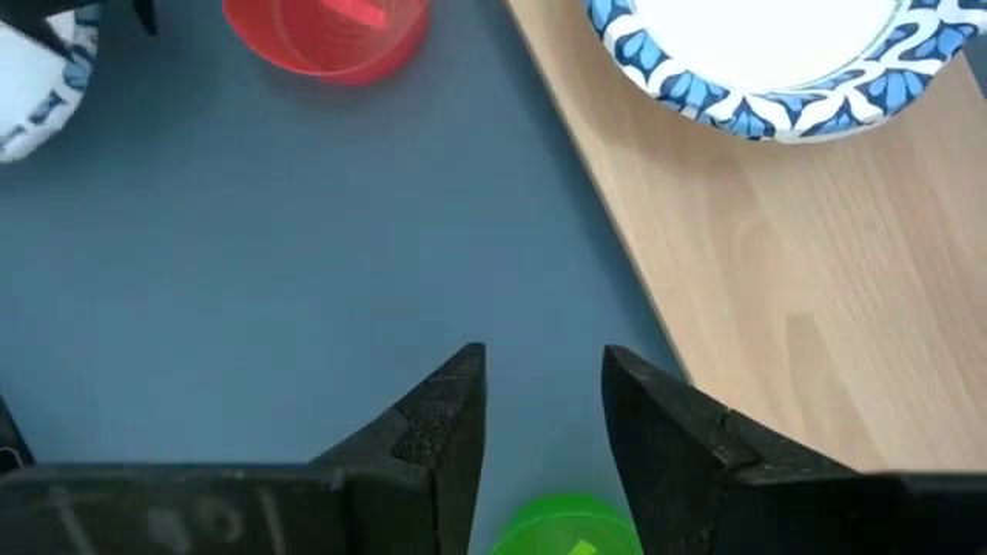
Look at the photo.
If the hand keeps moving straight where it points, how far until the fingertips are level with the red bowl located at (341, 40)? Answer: Around 25 cm
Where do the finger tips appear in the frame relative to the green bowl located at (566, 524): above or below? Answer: Above
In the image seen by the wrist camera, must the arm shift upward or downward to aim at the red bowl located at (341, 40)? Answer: Up
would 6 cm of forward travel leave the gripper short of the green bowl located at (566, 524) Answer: Yes
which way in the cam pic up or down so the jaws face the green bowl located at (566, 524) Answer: Down
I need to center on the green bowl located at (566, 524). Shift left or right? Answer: Right
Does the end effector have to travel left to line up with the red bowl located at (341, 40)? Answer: Yes
